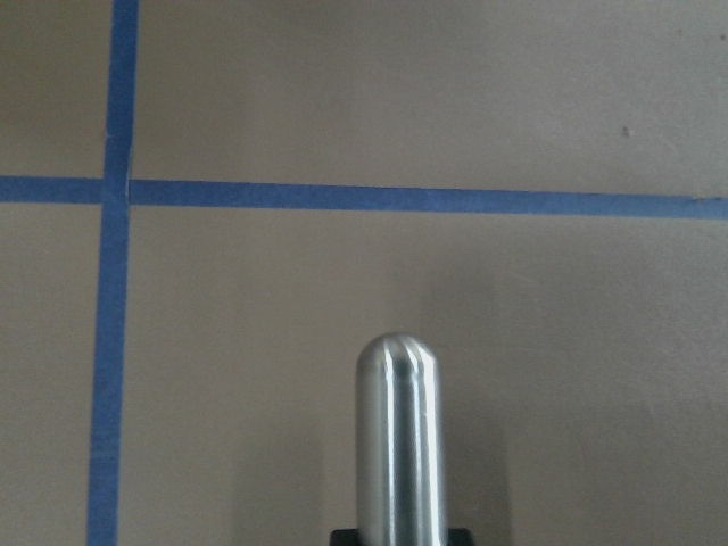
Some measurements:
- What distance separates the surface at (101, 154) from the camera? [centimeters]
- About 19.4 centimeters
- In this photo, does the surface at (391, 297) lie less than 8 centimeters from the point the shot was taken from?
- No
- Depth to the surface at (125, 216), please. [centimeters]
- About 19.2 centimeters
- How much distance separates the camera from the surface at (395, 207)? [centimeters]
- About 20.5 centimeters
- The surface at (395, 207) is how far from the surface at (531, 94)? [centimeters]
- About 7.7 centimeters
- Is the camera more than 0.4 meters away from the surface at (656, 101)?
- No
